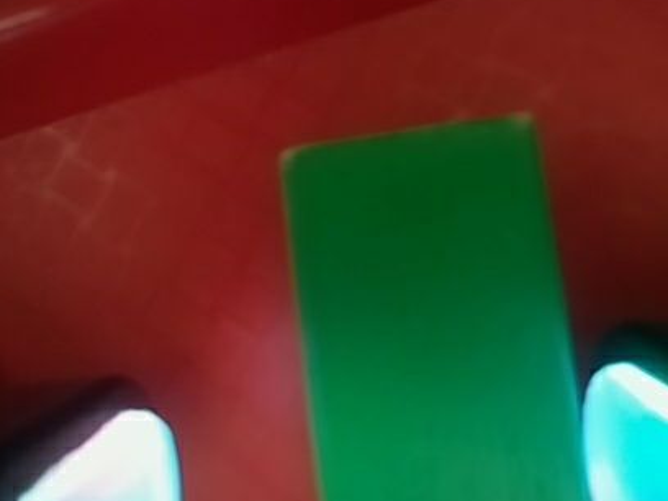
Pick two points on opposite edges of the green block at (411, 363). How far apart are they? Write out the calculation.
Physical size ~ 3.5 cm
Opposite edges: (306, 375), (571, 345)
Size in the image = sqrt((571 - 306)**2 + (375 - 345)**2) = 267 px
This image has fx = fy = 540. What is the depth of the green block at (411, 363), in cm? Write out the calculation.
Distance from the camera = focal length * physical size / size in the image = 540 * 3.5 / 267 = 7.1 cm
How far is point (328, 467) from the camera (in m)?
0.07
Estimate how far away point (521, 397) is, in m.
0.07
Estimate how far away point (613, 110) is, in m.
0.09
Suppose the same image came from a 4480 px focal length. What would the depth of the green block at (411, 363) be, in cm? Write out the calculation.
Distance from the camera = focal length * physical size / size in the image = 4480 * 3.5 / 267 = 58.7 cm
